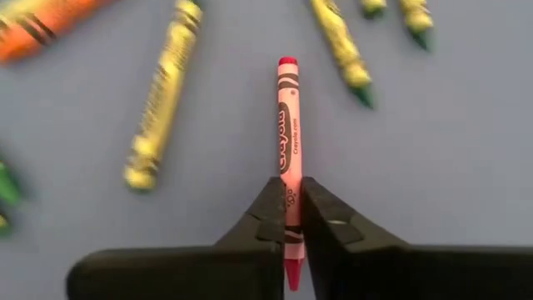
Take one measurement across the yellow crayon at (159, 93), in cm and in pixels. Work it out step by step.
True size ≈ 1.1 cm
Edge pixels: (150, 91), (177, 99)
Apparent size = √((177 - 150)² + (99 - 91)²) = 28 px
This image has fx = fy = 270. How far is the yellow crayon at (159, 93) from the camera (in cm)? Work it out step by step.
Depth = focal length · true size / apparent size = 270 · 1.1 / 28 = 10.6 cm
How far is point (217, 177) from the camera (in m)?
0.112
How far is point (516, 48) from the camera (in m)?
0.140
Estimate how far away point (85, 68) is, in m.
0.112
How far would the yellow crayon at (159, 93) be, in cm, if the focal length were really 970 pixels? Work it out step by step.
Depth = focal length · true size / apparent size = 970 · 1.1 / 28 = 38.1 cm
